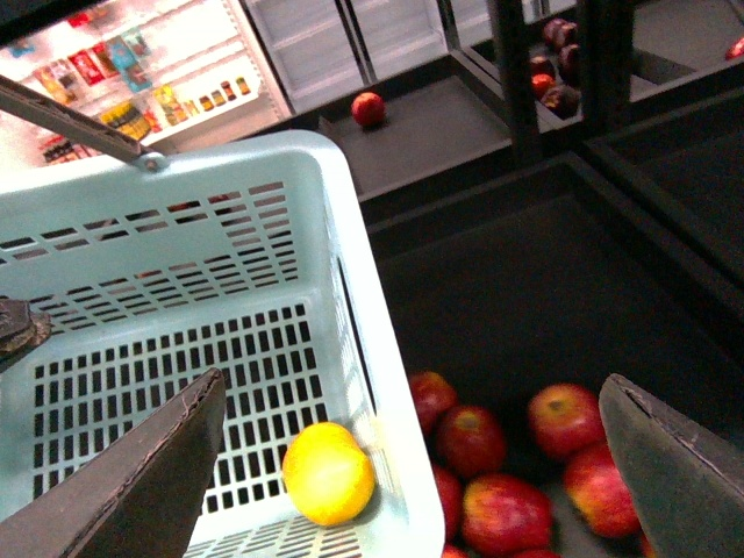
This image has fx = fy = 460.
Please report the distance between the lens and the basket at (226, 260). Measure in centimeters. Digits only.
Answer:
40.0
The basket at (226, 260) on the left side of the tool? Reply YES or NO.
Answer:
YES
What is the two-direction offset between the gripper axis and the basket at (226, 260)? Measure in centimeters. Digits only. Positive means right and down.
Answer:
-13.5, 11.3
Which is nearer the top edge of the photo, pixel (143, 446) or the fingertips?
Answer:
the fingertips
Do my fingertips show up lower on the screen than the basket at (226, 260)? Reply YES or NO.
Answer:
YES
